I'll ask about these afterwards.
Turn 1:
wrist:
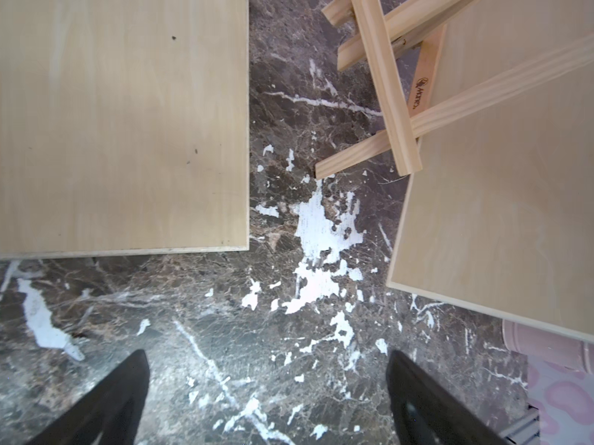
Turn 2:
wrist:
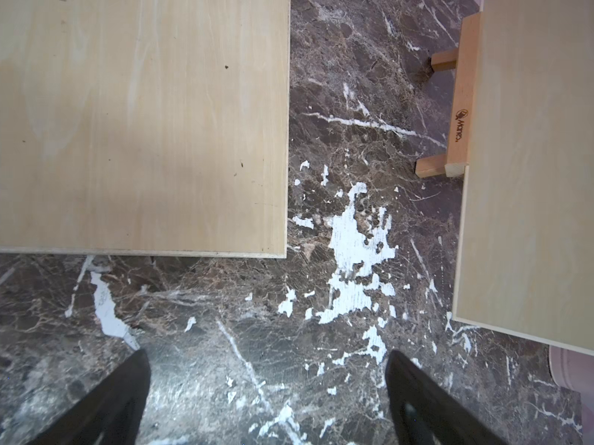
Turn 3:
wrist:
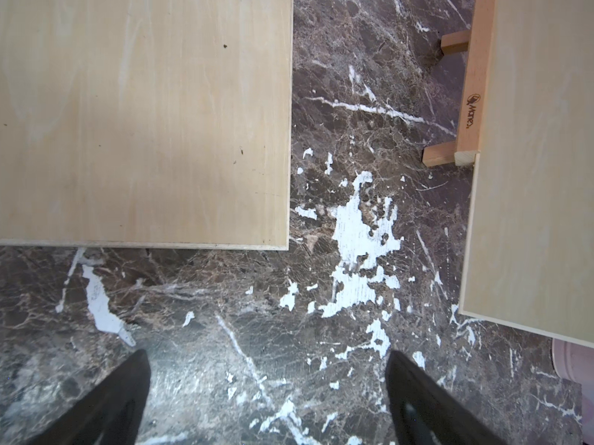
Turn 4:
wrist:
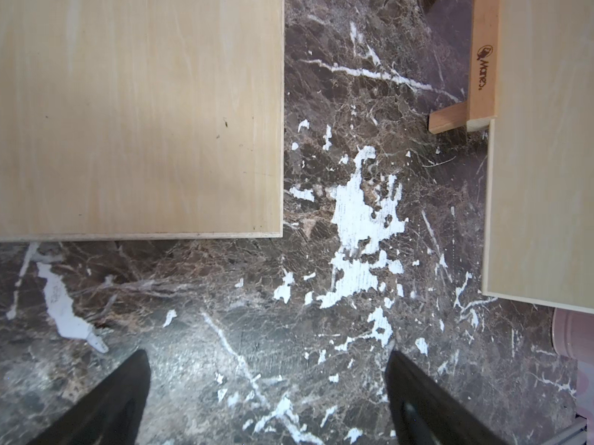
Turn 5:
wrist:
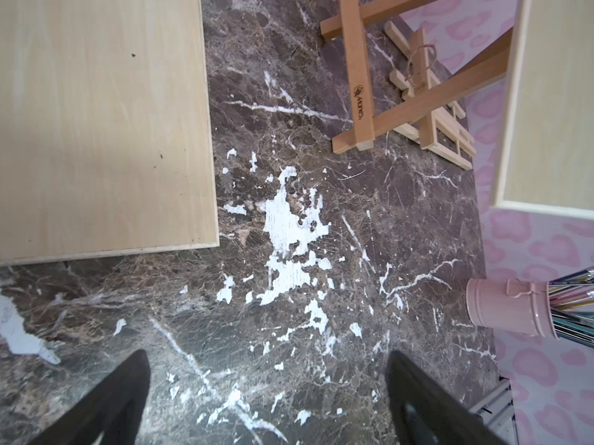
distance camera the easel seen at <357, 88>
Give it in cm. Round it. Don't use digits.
thirty centimetres
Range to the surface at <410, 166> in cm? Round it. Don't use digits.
forty-eight centimetres
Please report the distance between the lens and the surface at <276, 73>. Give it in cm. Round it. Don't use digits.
twenty-eight centimetres
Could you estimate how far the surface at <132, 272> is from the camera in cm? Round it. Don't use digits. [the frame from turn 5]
sixteen centimetres
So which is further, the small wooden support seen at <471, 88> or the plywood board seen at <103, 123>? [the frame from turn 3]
the small wooden support
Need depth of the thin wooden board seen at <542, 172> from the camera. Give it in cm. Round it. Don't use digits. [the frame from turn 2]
twenty-six centimetres
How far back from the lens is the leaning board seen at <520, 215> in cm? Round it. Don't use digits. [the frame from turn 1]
twenty-one centimetres
